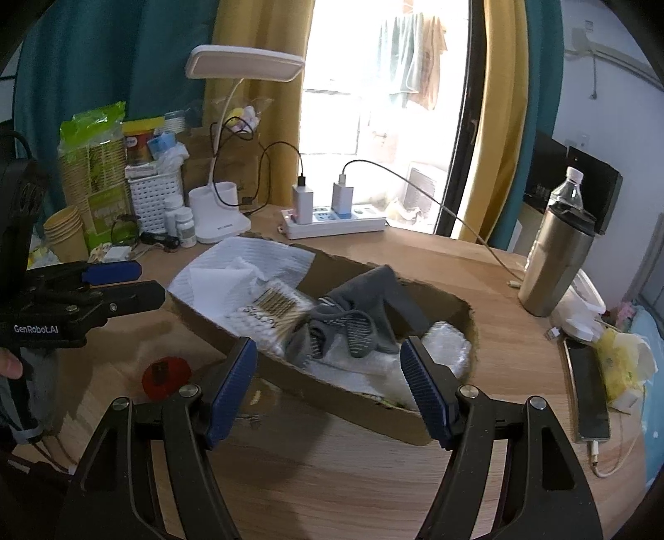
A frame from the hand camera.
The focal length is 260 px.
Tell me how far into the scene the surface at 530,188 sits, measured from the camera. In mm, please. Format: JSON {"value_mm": 1040}
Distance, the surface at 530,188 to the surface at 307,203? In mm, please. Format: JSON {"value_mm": 1374}
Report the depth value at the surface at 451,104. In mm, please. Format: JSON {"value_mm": 1169}
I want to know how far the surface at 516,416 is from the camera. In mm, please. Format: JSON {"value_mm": 59}
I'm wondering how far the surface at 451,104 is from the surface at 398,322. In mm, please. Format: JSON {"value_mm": 1569}
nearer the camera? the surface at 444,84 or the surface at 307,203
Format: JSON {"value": "surface at 307,203"}
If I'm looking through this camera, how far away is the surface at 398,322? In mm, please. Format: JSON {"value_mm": 230}
